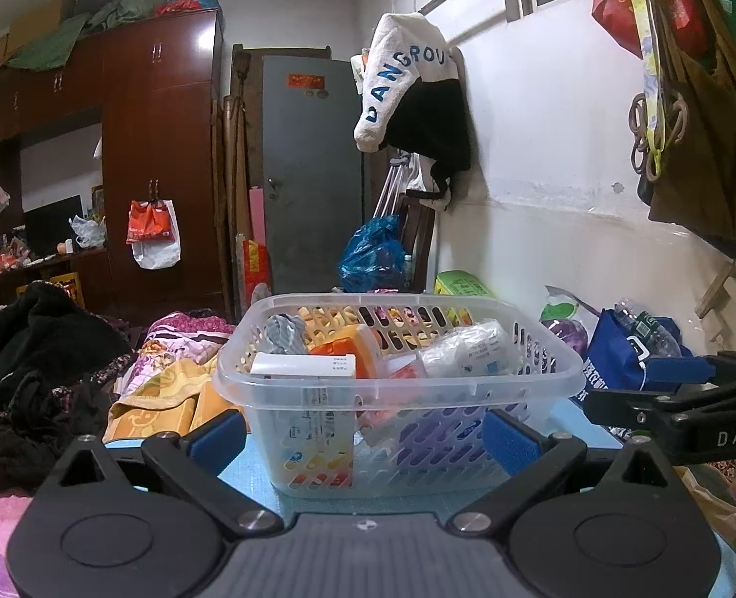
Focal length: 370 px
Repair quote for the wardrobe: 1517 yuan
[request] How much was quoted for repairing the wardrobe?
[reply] The wardrobe repair was quoted at 1517 yuan.
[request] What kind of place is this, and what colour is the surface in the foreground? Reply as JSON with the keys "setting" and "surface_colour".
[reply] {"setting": "cluttered room in a home", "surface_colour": "light blue"}
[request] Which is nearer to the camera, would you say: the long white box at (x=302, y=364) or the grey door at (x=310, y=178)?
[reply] the long white box
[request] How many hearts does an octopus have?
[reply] Three
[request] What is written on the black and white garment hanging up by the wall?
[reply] It has the letters "DANGROU" visible on it in blue.
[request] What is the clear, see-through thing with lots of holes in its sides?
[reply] A plastic basket
